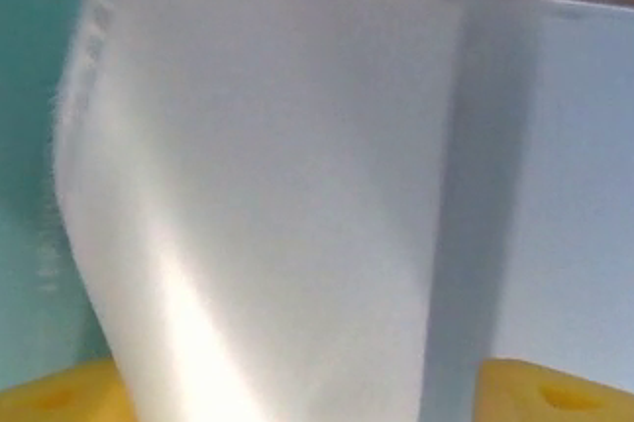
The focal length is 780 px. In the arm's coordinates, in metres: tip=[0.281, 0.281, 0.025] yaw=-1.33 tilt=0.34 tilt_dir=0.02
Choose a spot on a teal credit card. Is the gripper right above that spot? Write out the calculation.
Teal credit card: pixel (20, 322)
Where the gripper would land: (311, 398)
Gap right in the image ≈ -0.037 m
Gap up in the image ≈ 0.008 m
Image right, in the arm's axes = (cos(yaw), sin(yaw)) = (cos(-1.33), sin(-1.33)) = (0.238, -0.971)
Image up, in the arm's axes = (-sin(yaw), cos(yaw)) = (0.971, 0.238)
Move = gap right × image right + gap up × image up = -0.037 × (0.238, -0.971) + 0.008 × (0.971, 0.238) = (-0.001, 0.038) m
Target = tip + move = (0.281, 0.281) + (-0.001, 0.038) = (0.280, 0.319) m
Distance to move = √((-0.001)² + 0.038²) = 0.038 m
Lined up (within 0.02 m)? 0.038 ≥ 0.02, so no
